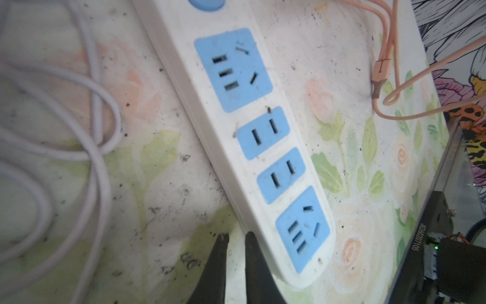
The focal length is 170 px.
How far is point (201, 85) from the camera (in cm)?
7.6
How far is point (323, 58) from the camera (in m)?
0.17
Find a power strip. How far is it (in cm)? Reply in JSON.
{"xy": [206, 37], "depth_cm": 7.9}
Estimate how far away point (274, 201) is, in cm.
9.0
